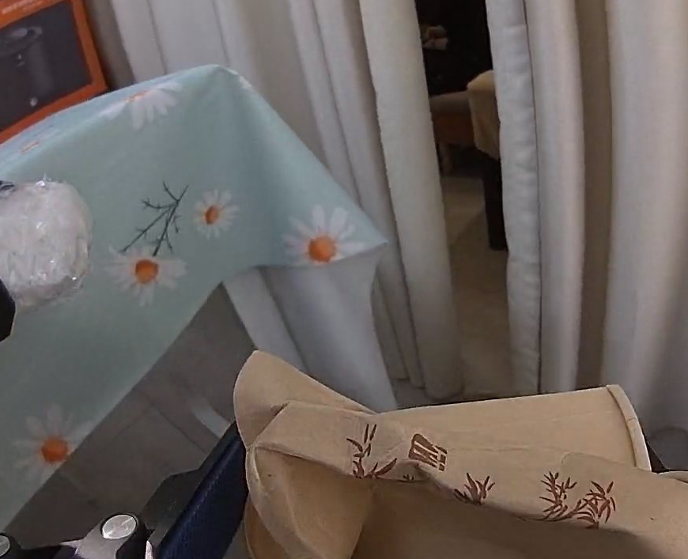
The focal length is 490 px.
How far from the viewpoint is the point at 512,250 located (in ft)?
2.162

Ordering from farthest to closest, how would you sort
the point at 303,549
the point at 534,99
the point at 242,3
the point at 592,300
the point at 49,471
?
the point at 242,3, the point at 592,300, the point at 534,99, the point at 49,471, the point at 303,549

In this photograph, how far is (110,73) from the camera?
1.231m

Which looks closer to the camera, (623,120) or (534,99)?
(623,120)

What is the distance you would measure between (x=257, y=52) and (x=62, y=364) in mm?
661

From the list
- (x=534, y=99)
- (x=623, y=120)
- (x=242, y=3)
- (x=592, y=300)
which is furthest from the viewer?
(x=242, y=3)

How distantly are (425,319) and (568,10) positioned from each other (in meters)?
0.565

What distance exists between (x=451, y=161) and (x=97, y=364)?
62.92 inches

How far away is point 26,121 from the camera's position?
1.049 m

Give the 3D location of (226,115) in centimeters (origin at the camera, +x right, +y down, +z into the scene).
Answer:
(-9.0, -12.0, 33.9)

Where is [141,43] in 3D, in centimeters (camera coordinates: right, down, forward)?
(-54.1, -59.9, 106.8)

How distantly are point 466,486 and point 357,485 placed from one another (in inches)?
0.85

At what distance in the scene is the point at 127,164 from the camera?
0.297m

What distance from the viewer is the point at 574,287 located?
565mm

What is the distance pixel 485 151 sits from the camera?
3.768 ft

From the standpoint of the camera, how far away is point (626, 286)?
1.707 ft

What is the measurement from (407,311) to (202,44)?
67.6cm

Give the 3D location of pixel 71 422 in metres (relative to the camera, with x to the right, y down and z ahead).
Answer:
(-0.201, 0.099, 0.302)

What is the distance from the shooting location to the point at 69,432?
30.1 centimetres

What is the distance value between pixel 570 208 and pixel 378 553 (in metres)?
0.516

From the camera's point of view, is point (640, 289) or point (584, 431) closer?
point (584, 431)

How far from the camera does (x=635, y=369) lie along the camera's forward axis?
0.571 m

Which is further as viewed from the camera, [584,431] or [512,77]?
[512,77]
